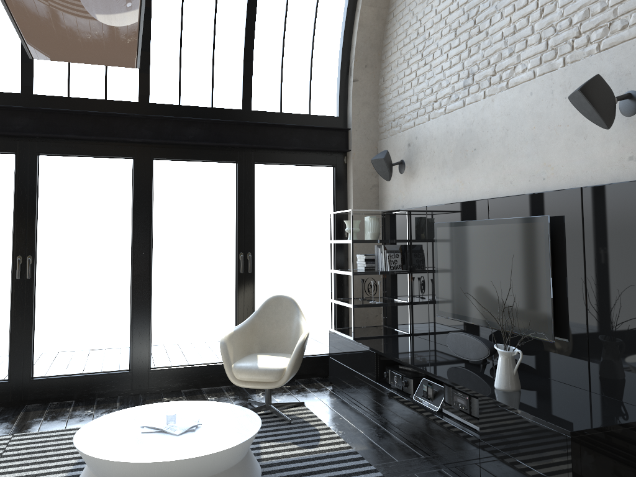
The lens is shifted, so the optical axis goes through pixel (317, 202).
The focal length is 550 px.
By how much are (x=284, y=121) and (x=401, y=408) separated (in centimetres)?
313

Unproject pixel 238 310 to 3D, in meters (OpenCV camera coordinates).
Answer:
(-0.79, 1.08, 5.52)

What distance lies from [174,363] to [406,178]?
350cm

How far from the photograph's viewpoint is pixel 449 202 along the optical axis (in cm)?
468

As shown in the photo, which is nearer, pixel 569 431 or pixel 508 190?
pixel 569 431

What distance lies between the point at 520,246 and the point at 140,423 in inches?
105

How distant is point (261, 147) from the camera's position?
568cm

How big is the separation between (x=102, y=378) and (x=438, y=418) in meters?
3.17

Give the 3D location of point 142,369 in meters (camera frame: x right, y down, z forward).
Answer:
(-1.65, 1.57, 5.17)

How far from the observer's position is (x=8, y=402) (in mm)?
4803

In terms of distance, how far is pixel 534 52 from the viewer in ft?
12.2

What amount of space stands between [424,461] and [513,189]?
1926 millimetres

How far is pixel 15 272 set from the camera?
4882mm

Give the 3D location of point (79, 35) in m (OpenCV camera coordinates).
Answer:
(-0.24, -0.17, 0.56)

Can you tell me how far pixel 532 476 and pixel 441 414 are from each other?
893 mm

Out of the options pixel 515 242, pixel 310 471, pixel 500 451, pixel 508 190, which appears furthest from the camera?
pixel 508 190

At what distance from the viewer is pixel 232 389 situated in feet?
17.4

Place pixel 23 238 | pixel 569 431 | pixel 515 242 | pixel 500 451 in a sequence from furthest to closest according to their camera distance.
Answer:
1. pixel 23 238
2. pixel 515 242
3. pixel 500 451
4. pixel 569 431

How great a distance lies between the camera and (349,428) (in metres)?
4.17

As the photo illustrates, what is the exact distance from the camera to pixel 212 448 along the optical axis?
9.73ft

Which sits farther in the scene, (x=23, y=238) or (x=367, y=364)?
(x=23, y=238)

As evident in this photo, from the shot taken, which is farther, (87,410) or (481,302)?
(87,410)

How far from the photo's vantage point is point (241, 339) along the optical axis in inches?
186
